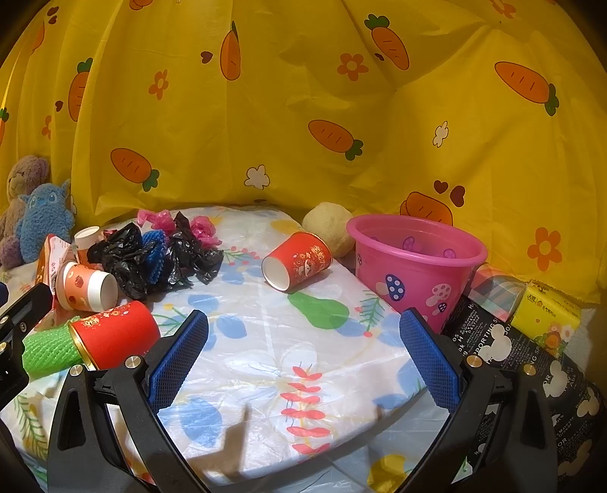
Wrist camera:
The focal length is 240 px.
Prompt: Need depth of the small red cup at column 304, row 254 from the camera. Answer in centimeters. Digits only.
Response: 31.8

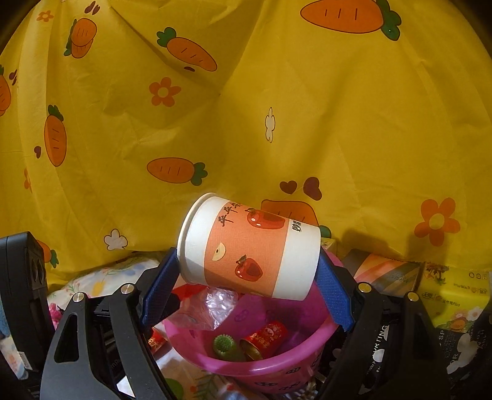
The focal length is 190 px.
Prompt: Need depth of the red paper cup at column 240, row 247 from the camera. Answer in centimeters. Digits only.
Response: 10.5

